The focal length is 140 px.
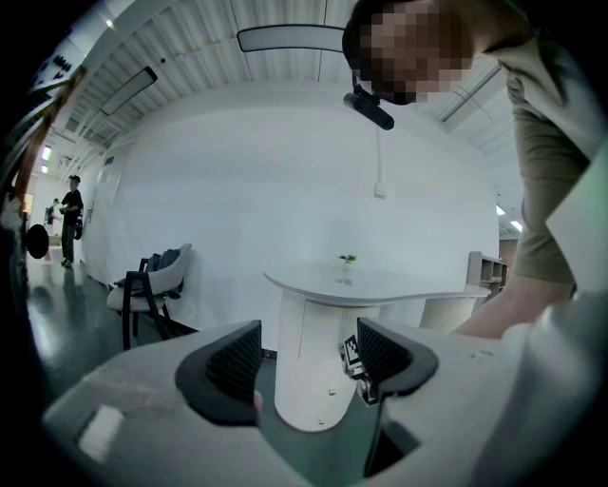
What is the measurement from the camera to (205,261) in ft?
2.915

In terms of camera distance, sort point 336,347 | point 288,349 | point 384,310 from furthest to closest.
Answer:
1. point 384,310
2. point 288,349
3. point 336,347

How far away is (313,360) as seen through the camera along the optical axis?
380 mm

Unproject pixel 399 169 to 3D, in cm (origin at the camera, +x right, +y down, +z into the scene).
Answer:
(72.7, -59.5, 93.1)

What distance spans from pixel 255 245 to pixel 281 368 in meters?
0.697

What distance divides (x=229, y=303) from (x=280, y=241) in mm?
573

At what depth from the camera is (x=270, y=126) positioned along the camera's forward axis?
0.921 metres

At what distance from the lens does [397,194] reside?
3.037 feet

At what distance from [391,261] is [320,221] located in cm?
57.2

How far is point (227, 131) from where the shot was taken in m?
0.915

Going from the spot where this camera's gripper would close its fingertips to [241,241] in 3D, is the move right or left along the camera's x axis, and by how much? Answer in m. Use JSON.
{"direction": "left", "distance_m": 0.437}

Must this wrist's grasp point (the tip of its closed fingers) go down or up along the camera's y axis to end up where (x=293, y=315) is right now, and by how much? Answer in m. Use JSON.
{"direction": "down", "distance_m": 0.174}

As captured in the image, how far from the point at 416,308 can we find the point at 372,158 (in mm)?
1186

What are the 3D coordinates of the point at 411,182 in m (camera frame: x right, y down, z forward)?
(0.833, -0.503, 0.932)

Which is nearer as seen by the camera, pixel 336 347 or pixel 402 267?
pixel 336 347

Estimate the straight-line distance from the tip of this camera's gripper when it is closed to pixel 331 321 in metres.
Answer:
0.314

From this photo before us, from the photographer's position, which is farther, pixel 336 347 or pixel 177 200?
pixel 177 200

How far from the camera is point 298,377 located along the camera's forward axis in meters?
0.404

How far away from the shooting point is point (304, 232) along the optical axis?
2.970ft

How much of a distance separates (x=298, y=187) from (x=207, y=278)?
0.898 metres

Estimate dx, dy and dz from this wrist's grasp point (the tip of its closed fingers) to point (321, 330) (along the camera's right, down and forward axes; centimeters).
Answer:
(3.5, 19.3, 26.8)

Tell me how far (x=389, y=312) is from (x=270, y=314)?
32.45 inches

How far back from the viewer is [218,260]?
0.891 m

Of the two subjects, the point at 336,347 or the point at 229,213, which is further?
the point at 229,213

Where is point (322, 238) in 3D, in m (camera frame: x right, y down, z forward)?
(0.101, -0.046, 0.907)

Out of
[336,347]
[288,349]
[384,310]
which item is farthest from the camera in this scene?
[384,310]

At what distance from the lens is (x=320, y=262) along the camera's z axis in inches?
35.57
